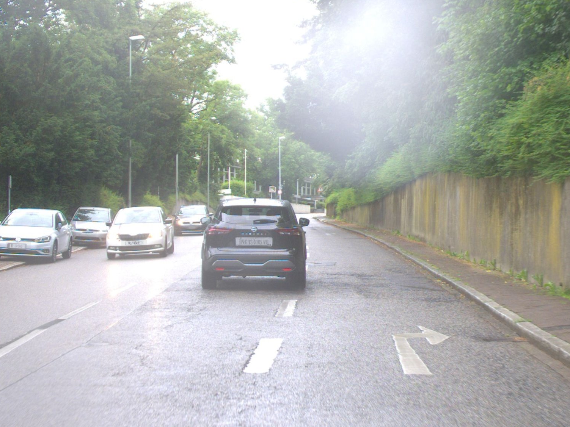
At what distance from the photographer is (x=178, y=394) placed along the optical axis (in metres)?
10.2

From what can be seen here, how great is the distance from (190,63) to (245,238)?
57447 mm

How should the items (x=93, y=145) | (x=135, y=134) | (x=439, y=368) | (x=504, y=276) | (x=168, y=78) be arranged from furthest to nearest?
(x=168, y=78), (x=135, y=134), (x=93, y=145), (x=504, y=276), (x=439, y=368)

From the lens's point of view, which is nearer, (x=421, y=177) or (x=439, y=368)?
(x=439, y=368)

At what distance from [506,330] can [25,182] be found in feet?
108

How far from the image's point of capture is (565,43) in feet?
76.8

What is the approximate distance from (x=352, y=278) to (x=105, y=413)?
17.1 m

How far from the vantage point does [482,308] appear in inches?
751

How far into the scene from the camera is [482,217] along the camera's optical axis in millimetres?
31800

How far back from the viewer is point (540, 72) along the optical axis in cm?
2249

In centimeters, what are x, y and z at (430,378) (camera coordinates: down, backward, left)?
(141, -1116, -125)

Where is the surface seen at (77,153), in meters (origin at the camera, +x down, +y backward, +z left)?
(-2.28, -49.96, 7.96)

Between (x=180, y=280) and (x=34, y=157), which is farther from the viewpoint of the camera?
(x=34, y=157)

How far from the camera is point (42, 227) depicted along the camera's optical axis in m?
36.2

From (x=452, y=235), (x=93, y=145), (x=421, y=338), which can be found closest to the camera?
(x=421, y=338)

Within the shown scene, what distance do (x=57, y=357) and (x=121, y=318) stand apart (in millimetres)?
4274

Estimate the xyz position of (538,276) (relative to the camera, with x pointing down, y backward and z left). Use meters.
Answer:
(1.09, -22.81, -4.47)

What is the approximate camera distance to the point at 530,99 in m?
23.0

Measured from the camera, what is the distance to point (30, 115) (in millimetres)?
48150

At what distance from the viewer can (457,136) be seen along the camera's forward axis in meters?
31.2

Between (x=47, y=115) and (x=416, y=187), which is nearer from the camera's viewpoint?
(x=47, y=115)

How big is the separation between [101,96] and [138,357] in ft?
129

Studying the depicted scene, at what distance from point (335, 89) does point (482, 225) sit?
43403 millimetres
